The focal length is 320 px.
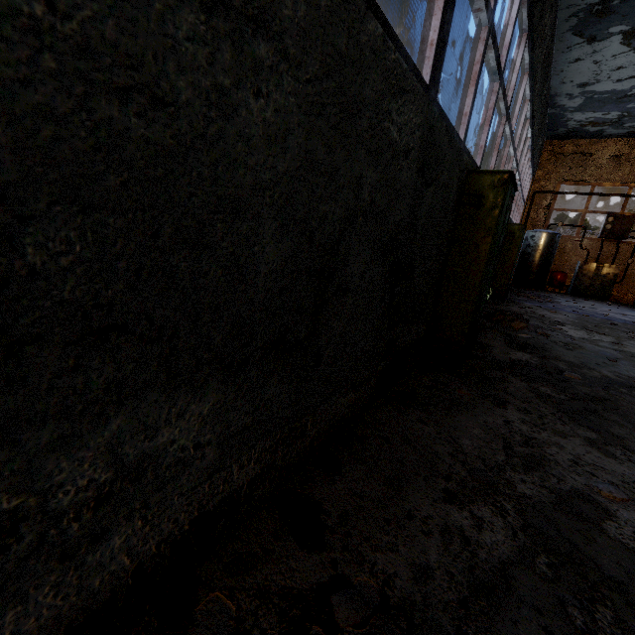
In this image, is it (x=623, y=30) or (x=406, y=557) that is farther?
(x=623, y=30)

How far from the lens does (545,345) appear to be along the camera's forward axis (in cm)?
596

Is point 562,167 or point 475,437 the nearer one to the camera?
point 475,437

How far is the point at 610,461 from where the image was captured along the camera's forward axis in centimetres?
270

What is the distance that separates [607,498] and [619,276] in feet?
56.5

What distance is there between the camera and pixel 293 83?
122 cm

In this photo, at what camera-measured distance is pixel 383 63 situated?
171 centimetres

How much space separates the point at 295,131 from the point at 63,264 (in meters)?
0.97

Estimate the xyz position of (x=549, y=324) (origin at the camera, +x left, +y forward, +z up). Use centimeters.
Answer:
(-568, 778, -18)

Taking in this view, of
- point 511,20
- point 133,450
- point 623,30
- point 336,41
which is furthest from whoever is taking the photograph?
point 623,30

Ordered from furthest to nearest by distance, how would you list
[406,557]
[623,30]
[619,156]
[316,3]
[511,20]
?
[619,156], [623,30], [511,20], [406,557], [316,3]

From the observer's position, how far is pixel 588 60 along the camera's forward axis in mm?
8742

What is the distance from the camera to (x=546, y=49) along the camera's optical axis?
707 cm

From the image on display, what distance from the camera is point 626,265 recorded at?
14.3m

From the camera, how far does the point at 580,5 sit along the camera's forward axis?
691cm

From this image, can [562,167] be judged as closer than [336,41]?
No

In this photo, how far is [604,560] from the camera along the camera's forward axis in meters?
1.80

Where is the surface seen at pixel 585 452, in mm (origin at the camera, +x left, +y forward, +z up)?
(-2351, 2781, -1186)

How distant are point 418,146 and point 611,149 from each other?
17.9 metres

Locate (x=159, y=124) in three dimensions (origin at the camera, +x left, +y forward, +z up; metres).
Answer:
(0.43, 0.86, 0.52)

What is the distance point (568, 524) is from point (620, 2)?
1041cm

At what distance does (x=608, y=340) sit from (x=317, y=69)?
28.5ft

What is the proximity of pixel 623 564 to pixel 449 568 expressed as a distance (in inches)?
41.4
